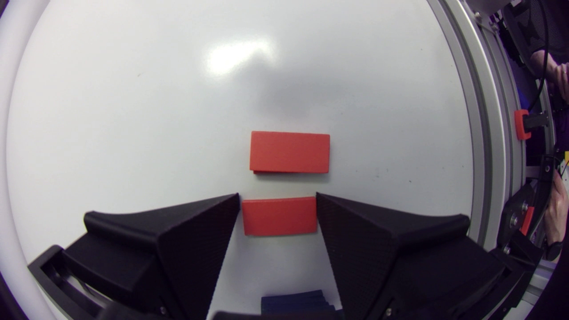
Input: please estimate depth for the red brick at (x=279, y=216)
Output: 4.5 inches
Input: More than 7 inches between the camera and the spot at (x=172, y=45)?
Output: No
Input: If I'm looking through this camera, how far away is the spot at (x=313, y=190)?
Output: 4.5 inches
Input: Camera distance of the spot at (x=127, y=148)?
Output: 4.6 inches
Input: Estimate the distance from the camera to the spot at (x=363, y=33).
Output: 4.7 inches
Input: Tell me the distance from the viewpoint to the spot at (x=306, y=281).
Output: 4.3 inches
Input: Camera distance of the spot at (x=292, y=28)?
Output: 4.7 inches
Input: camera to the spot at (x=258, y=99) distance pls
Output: 4.6 inches
